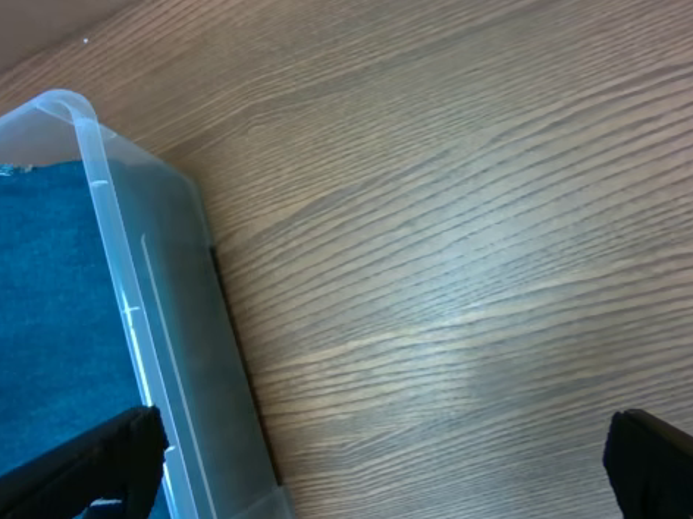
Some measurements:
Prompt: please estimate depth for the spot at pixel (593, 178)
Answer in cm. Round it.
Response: 33 centimeters

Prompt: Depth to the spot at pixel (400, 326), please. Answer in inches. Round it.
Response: 14 inches

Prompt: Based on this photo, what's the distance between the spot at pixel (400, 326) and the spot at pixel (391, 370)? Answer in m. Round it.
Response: 0.03 meters

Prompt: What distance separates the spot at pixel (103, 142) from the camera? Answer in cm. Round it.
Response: 31 centimeters

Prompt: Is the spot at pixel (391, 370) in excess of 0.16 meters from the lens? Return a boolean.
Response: True

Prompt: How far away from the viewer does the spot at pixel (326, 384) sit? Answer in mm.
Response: 379 millimeters

